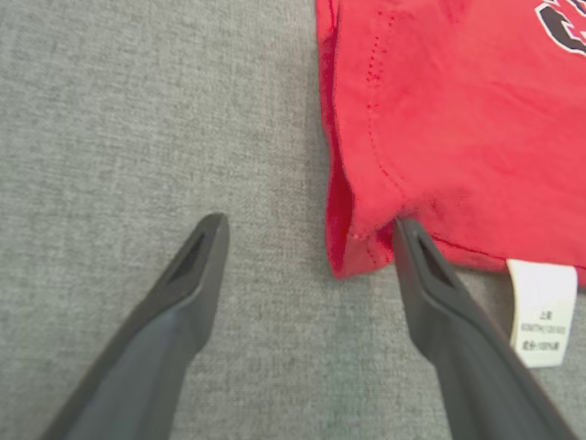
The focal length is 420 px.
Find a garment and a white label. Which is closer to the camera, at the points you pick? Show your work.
Garment: at (547, 122), depth: about 17.5 cm
White label: at (547, 283), depth: about 12.9 cm
Comparison: 12.9 < 17.5
Answer: white label
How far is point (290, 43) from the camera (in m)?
0.14
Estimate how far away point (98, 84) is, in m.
0.11
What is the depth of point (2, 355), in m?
0.08
